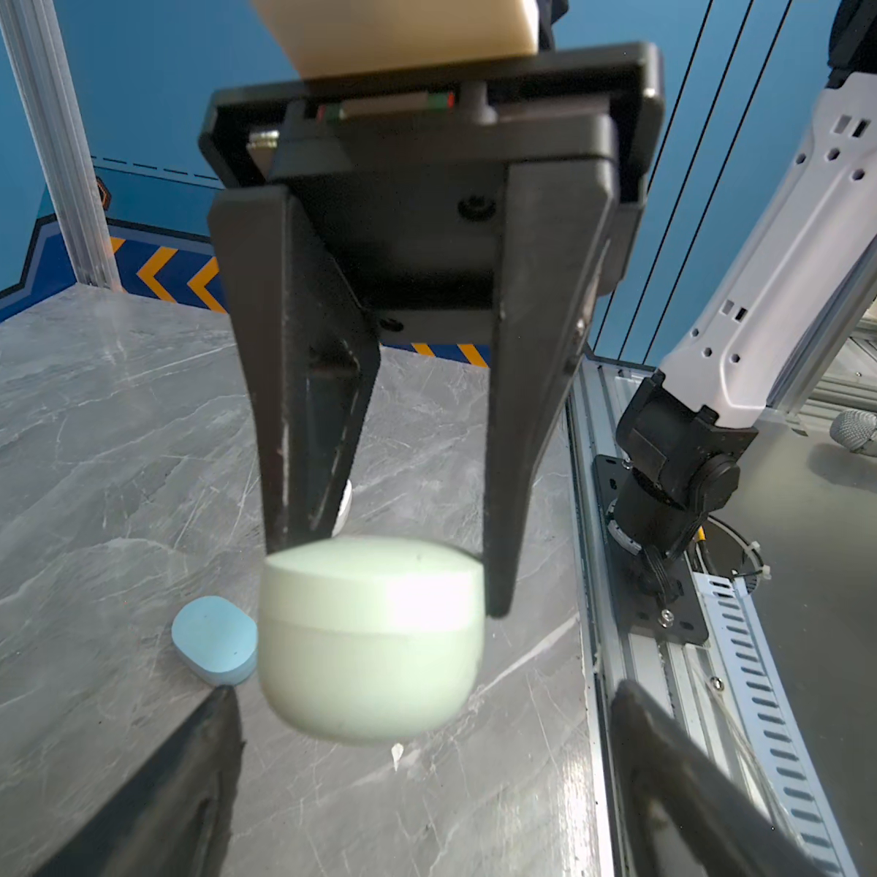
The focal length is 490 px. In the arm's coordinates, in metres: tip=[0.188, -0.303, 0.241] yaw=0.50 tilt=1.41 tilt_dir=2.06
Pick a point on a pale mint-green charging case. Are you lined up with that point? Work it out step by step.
Pale mint-green charging case: pixel (370, 646)
Going straight down, the gripper lands at: (422, 713)
Gap right in the image ≈ -0.011 m
Gap up in the image ≈ -0.005 m (measured in the arm's xy plane; from this camera angle, the point appears above the landing spot)
Image right, in the arm's axes = (cos(yaw), sin(yaw)) = (cos(0.50), sin(0.50)) = (0.878, 0.479)
Image up, in the arm's axes = (-sin(yaw), cos(yaw)) = (-0.479, 0.878)
Move = gap right × image right + gap up × image up = -0.011 × (0.878, 0.479) + (-0.005) × (-0.479, 0.878) = (-0.007, -0.010) m
Target = tip + move = (0.188, -0.303) + (-0.007, -0.010) = (0.181, -0.313) m
Distance to move = √((-0.007)² + (-0.010)²) = 0.012 m
Lined up (within 0.02 m)? 0.012 < 0.02, so yes
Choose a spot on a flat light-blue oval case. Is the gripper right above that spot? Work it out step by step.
Flat light-blue oval case: pixel (213, 641)
Going straight down, the gripper lands at: (422, 713)
Gap right in the image ≈ -0.110 m
Gap up in the image ≈ 0.134 m
Image right, in the arm's axes = (cos(yaw), sin(yaw)) = (cos(0.50), sin(0.50)) = (0.878, 0.479)
Image up, in the arm's axes = (-sin(yaw), cos(yaw)) = (-0.479, 0.878)
Move = gap right × image right + gap up × image up = -0.110 × (0.878, 0.479) + 0.134 × (-0.479, 0.878) = (-0.161, 0.065) m
Target = tip + move = (0.188, -0.303) + (-0.161, 0.065) = (0.027, -0.238) m
Distance to move = √((-0.161)² + 0.065²) = 0.174 m
Lined up (within 0.02 m)? 0.174 ≥ 0.02, so no
